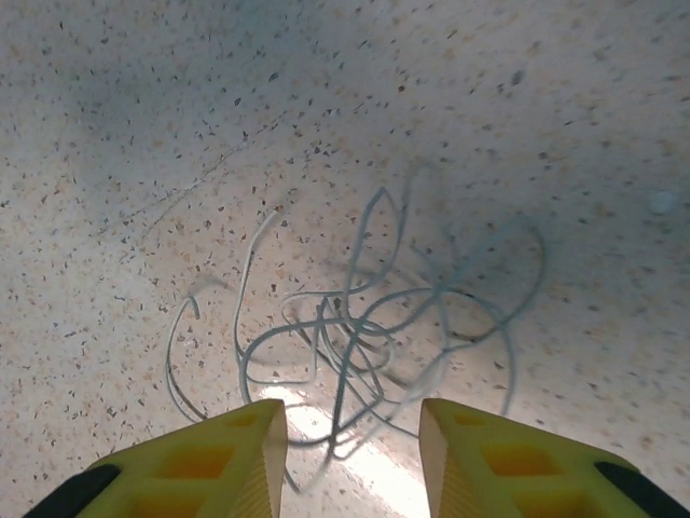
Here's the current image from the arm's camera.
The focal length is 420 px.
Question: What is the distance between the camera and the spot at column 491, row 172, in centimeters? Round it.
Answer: 15cm

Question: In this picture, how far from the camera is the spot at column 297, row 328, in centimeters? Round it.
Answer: 17cm

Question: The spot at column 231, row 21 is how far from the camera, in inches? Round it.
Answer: 7in

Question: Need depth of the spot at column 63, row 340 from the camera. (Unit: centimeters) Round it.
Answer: 20cm

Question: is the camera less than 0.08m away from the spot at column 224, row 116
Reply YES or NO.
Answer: NO

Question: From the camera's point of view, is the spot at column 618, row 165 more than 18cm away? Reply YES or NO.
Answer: NO

